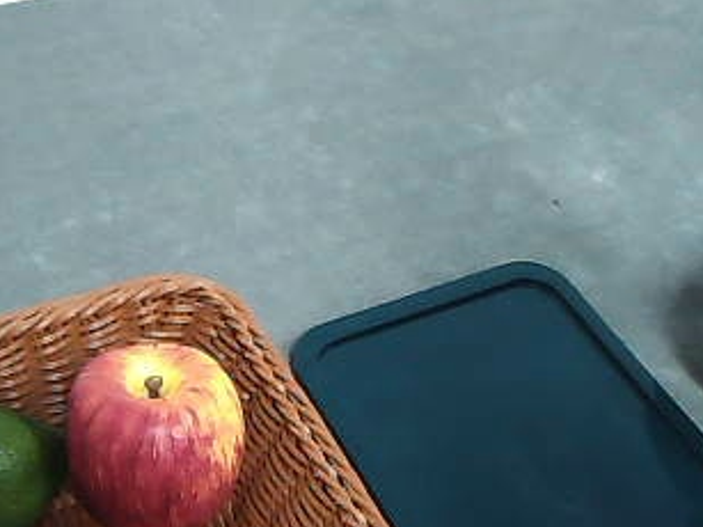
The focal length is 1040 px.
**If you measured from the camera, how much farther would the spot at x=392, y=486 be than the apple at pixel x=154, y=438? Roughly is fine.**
~9 cm.

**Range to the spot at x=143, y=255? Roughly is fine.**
~56 cm.

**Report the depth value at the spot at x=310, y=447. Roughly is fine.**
~40 cm.

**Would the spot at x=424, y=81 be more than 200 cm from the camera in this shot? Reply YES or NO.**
NO.

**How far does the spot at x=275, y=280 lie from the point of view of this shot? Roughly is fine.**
~56 cm.

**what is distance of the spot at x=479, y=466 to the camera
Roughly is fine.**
~48 cm.

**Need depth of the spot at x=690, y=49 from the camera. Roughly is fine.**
~78 cm.

